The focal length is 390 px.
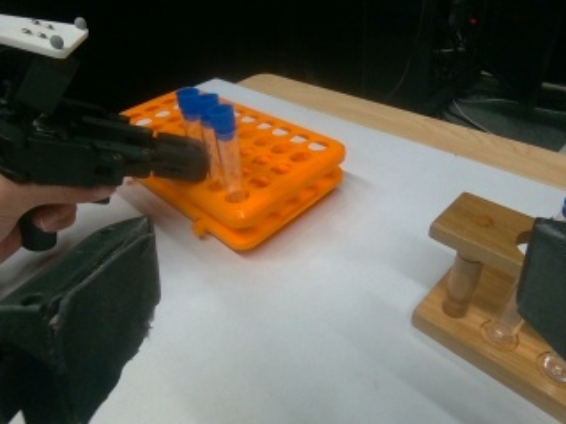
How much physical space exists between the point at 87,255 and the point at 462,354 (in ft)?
0.695

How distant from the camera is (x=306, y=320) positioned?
0.248m

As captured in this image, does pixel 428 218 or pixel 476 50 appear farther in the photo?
pixel 476 50

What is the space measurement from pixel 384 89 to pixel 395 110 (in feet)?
3.660

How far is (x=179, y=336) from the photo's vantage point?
25.0 cm

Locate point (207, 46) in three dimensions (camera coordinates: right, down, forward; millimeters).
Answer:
(-266, -589, 1374)

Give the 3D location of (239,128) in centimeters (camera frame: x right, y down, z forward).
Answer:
(-4.1, -8.0, 36.8)

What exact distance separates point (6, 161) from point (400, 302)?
0.256 metres

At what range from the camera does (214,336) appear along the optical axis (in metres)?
0.247

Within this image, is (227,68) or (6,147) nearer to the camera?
(6,147)

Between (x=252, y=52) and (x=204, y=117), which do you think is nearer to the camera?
(x=204, y=117)

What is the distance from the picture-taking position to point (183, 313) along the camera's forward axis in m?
0.264

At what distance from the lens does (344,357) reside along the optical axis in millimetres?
225

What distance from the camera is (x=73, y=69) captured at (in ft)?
0.765

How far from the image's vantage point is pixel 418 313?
0.743 feet

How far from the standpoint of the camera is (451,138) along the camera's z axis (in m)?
0.438

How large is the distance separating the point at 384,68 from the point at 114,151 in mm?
1443

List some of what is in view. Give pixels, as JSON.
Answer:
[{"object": "wooden rack", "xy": [490, 265]}]
